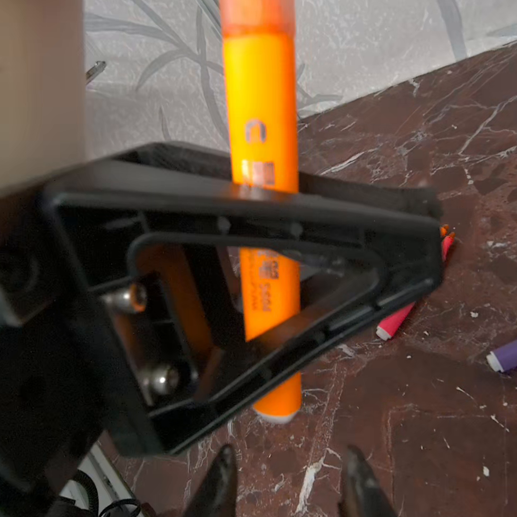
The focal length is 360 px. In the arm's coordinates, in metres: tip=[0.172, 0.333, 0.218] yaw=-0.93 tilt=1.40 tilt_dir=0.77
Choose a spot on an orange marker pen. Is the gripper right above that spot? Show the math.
Orange marker pen: at (262, 102)
Where the gripper would land: (279, 461)
Gap right in the image ≈ 0.043 m (measured parallel to the ground, though from here the point appears left of the landing spot)
Gap up in the image ≈ 0.036 m
Image right, in the arm's axes = (cos(yaw), sin(yaw)) = (cos(-0.93), sin(-0.93)) = (0.598, -0.802)
Image up, in the arm's axes = (-sin(yaw), cos(yaw)) = (0.802, 0.598)
Move = gap right × image right + gap up × image up = 0.043 × (0.598, -0.802) + 0.036 × (0.802, 0.598) = (0.055, -0.013) m
New position = tip + move = (0.172, 0.333) + (0.055, -0.013) = (0.227, 0.320) m
Distance to move = √(0.055² + (-0.013)²) = 0.057 m
Lined up (within 0.02 m)? 0.057 ≥ 0.02, so no
